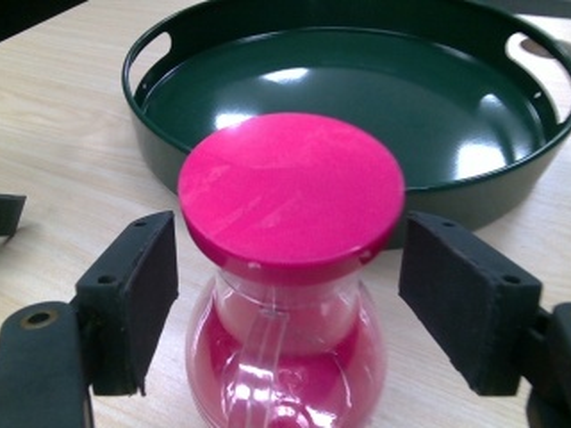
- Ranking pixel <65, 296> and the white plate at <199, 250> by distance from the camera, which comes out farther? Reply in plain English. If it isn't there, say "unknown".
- unknown
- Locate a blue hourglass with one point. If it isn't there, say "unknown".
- unknown
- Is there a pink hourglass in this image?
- Yes.
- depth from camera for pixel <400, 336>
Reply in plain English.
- Close to 177 mm.
